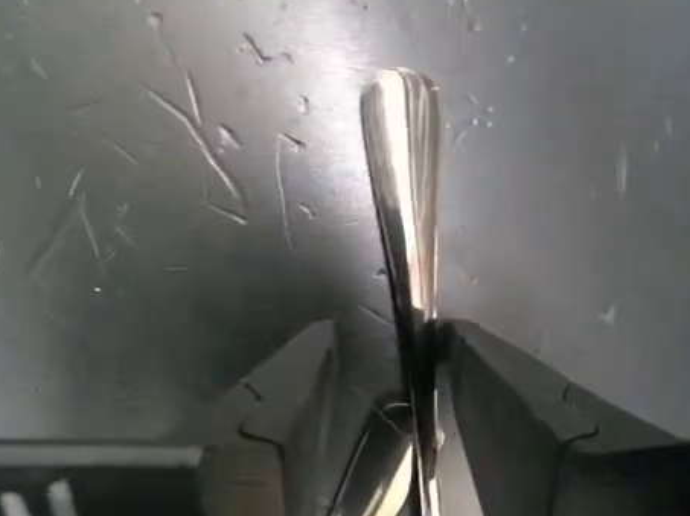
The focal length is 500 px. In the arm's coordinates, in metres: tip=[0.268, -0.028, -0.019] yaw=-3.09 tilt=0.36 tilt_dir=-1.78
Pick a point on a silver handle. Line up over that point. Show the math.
Silver handle: pixel (401, 163)
Where the gripper would land: (389, 343)
Error right in the picture ≈ 0.000 m
Error up in the picture ≈ 0.037 m
Picture right, in the arm's axes = (cos(yaw), sin(yaw)) = (cos(-3.09), sin(-3.09)) = (-0.999, -0.052)
Picture up, in the arm's axes = (-sin(yaw), cos(yaw)) = (0.052, -0.999)
Move = error right × picture right + error up × picture up = 0.000 × (-0.999, -0.052) + 0.037 × (0.052, -0.999) = (0.002, -0.037) m
Target = tip + move = (0.268, -0.028) + (0.002, -0.037) = (0.270, -0.065) m
Distance to move = √(0.002² + (-0.037)²) = 0.037 m
Lined up before moving (within 0.02 m)? 0.037 ≥ 0.02, so no
